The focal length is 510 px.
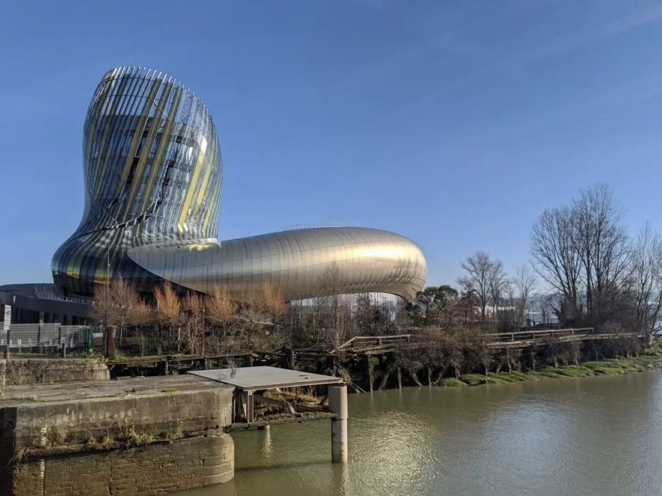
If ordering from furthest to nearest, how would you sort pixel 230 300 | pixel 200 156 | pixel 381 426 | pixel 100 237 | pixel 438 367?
1. pixel 200 156
2. pixel 100 237
3. pixel 230 300
4. pixel 438 367
5. pixel 381 426

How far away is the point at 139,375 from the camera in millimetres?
22383

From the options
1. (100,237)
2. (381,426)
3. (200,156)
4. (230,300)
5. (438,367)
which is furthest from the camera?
(200,156)

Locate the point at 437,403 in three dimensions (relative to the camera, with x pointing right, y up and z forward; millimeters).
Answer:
(4849, -7113, 23349)

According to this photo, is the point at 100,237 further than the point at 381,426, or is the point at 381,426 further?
the point at 100,237

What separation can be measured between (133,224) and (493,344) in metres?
35.4

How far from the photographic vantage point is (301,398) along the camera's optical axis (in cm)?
1774

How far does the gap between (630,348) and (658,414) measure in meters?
24.3

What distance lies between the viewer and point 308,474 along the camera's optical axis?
42.5 feet

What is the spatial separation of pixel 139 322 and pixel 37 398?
70.1 feet

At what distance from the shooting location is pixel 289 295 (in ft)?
136

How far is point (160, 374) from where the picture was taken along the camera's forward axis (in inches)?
902

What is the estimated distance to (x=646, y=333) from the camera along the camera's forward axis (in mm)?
45614

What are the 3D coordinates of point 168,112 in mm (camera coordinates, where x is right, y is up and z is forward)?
(-17059, 14201, 53603)

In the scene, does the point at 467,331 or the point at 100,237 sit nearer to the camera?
the point at 467,331

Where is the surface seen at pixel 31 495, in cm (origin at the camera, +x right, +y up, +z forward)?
(-591, -489, 1004)

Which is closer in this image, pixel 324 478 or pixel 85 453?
pixel 85 453

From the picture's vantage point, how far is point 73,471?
10.4 metres

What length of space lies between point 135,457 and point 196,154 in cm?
4781

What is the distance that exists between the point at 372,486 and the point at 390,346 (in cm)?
1756

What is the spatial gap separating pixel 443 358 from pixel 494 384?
10.5 ft

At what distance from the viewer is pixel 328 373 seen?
26.8 meters

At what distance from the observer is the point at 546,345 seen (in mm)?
36571
